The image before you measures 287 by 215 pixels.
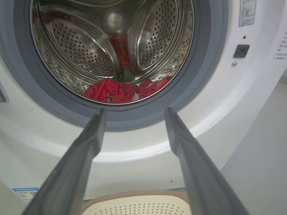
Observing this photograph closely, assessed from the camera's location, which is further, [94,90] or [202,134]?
[94,90]

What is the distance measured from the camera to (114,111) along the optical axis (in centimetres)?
35.0

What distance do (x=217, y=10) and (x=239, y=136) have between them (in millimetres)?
300

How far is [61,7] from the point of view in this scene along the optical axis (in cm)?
46.7

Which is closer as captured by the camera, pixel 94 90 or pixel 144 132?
pixel 144 132

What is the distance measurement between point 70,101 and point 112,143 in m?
0.13

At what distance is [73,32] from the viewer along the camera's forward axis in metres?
0.53

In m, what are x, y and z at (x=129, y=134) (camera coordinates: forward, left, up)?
(0.336, 0.033, -0.061)

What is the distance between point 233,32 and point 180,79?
0.402ft

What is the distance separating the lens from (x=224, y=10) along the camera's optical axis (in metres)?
0.21

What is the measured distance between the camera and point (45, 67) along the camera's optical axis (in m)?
0.29

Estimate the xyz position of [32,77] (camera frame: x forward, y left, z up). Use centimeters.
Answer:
(22.6, 17.7, 4.8)

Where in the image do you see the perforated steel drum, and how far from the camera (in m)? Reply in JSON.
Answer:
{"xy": [82, 50], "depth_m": 0.577}

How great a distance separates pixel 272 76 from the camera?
0.27 m

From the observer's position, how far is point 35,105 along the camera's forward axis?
25.4 centimetres

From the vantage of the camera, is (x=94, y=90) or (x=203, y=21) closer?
(x=203, y=21)

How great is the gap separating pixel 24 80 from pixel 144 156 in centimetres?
28.7

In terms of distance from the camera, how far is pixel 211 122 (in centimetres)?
33.0
